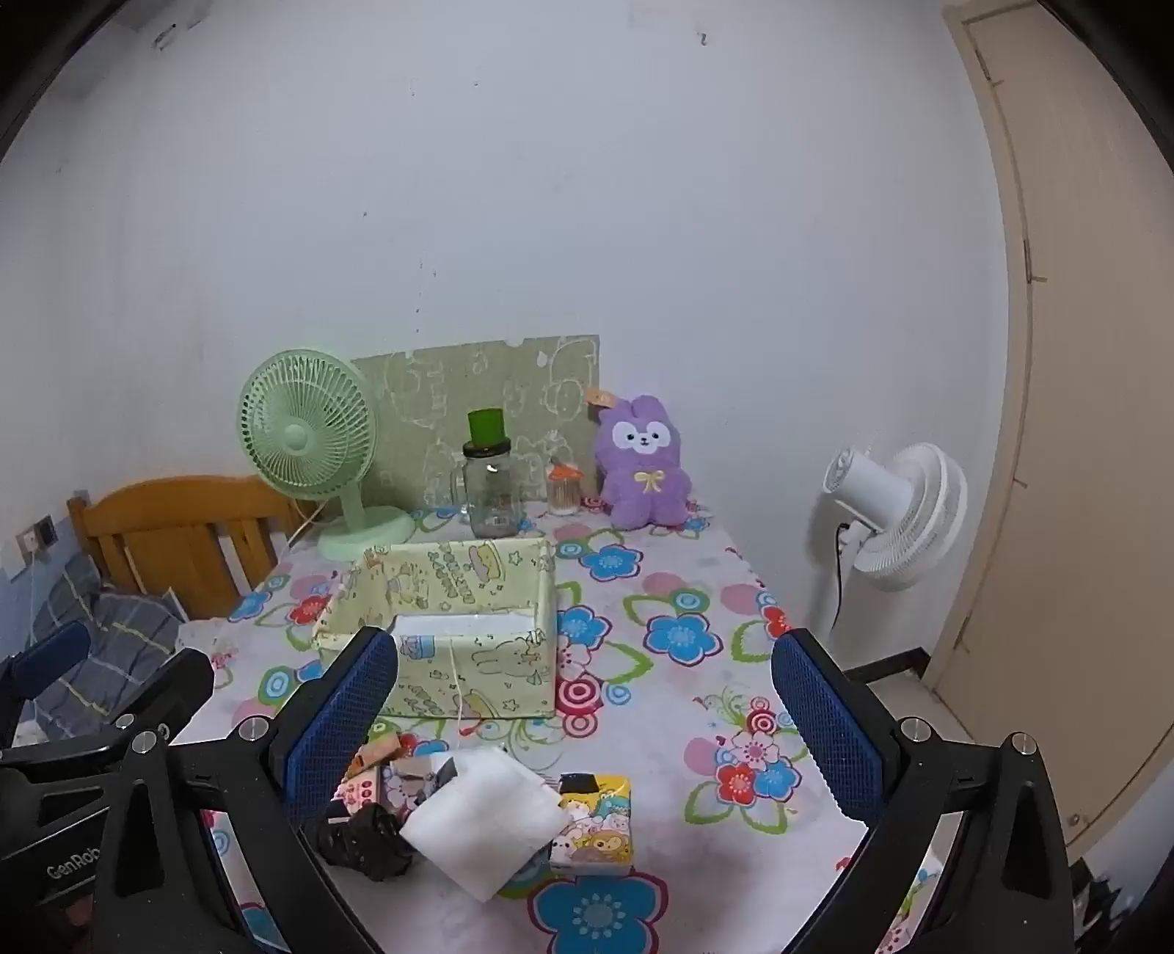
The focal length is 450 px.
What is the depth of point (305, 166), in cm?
51.9
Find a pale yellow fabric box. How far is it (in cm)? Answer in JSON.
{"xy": [503, 671], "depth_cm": 32.2}
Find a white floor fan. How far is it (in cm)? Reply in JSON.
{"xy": [907, 505], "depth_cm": 64.3}
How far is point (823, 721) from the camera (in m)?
0.08
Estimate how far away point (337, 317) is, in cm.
64.6
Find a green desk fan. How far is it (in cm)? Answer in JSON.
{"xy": [307, 409], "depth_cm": 48.6}
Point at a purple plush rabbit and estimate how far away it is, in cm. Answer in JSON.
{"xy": [637, 445], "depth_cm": 67.4}
